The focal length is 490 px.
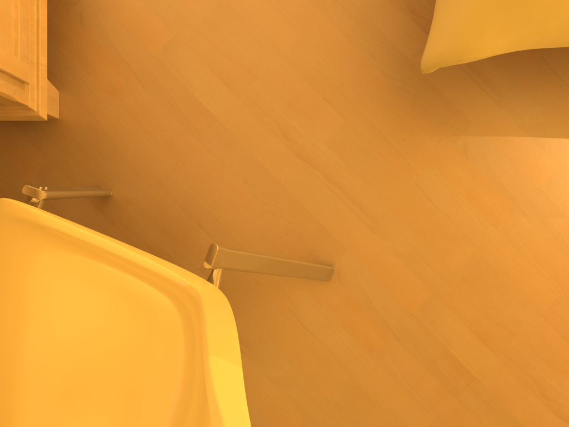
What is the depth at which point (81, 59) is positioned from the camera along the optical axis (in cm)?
108

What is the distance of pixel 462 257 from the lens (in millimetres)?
1078

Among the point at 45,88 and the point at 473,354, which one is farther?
the point at 473,354

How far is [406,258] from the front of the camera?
3.54 ft

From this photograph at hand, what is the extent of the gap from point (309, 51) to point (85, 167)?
1.81 ft

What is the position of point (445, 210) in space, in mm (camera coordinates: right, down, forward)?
(353, -5, 1079)

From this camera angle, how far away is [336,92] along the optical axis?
108 centimetres

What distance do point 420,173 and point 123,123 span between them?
0.66m

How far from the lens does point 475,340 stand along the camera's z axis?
3.54 feet

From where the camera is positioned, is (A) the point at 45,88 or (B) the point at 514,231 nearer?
(A) the point at 45,88

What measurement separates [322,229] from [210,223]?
25cm

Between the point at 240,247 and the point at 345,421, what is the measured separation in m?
0.44

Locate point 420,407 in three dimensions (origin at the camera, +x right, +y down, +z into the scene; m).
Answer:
(0.30, 0.42, 1.08)

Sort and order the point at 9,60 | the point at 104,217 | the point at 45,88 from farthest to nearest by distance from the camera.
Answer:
the point at 104,217 → the point at 45,88 → the point at 9,60

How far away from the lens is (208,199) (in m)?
1.08

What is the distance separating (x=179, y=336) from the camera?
26.1 inches

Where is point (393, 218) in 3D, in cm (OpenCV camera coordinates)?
(24, 1, 108)

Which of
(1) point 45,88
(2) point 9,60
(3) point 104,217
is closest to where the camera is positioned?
(2) point 9,60

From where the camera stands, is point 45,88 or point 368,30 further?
point 368,30

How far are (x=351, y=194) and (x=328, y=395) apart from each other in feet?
1.45

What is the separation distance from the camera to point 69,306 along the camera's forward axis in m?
0.66

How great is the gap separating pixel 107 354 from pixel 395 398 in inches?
26.4

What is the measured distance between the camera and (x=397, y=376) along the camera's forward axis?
1.08 m
